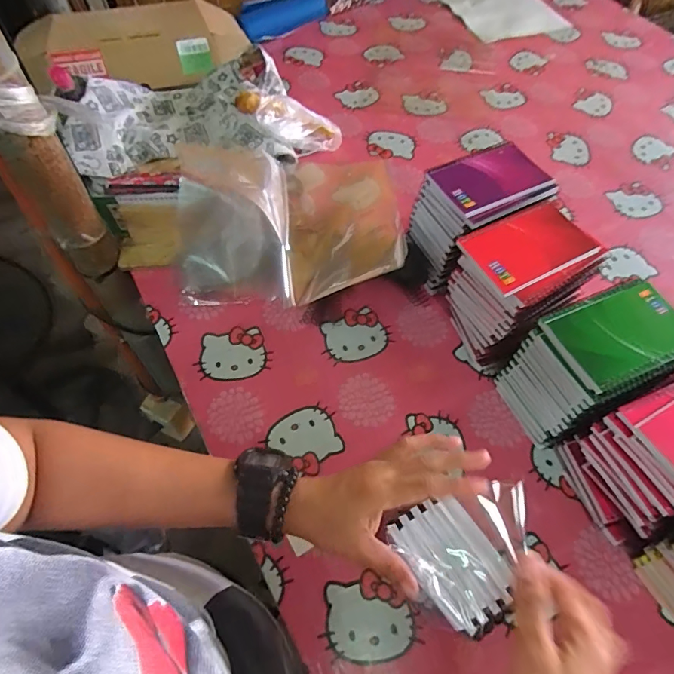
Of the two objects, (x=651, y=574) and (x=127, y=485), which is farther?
(x=651, y=574)

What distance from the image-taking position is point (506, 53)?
93.8 cm

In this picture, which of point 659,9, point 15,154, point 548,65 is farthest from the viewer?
point 659,9

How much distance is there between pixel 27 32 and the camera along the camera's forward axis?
0.774 metres

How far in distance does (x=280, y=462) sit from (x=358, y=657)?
20.5 centimetres

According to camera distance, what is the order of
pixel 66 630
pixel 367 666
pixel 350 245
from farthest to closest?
pixel 350 245 → pixel 367 666 → pixel 66 630

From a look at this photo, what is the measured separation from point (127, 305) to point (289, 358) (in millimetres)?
288

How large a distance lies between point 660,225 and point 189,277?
2.270ft

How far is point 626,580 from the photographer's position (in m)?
0.447

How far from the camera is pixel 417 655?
16.27 inches

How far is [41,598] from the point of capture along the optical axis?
0.193 m

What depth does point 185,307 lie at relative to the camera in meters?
0.593

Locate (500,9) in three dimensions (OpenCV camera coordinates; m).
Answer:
(0.365, -0.733, 1.025)

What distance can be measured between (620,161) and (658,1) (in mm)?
1447

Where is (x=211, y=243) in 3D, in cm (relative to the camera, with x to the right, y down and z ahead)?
(-16.3, -12.2, 59.5)

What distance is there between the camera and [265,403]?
53.7cm

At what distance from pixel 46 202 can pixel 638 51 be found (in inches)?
45.08

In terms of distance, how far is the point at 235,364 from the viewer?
1.845ft

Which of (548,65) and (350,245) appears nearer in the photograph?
(350,245)

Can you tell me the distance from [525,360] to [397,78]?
2.221 feet

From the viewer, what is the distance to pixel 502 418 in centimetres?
53.1

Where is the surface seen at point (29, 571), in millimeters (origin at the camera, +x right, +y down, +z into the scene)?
(-133, 102, 199)

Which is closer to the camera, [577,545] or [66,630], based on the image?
[66,630]
